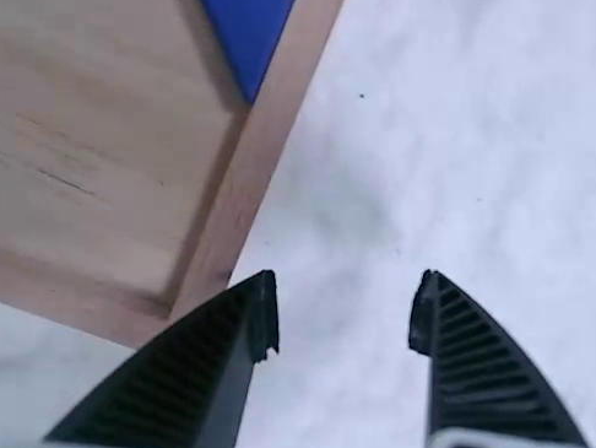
**Question:** Guess how far point (520, 52) is from the lens. [cm]
**Answer:** 12.5 cm.

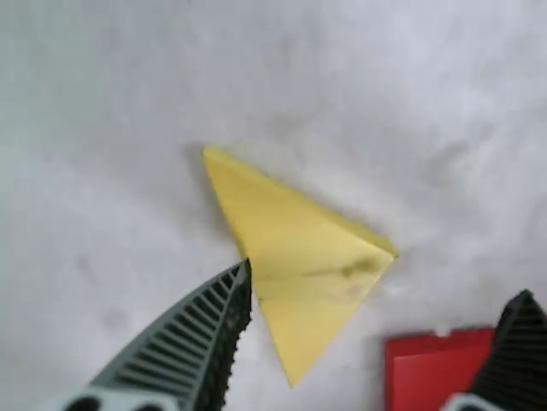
**Question:** Guess how far point (465, 296) is from the lens. [cm]
**Answer:** 13.7 cm.

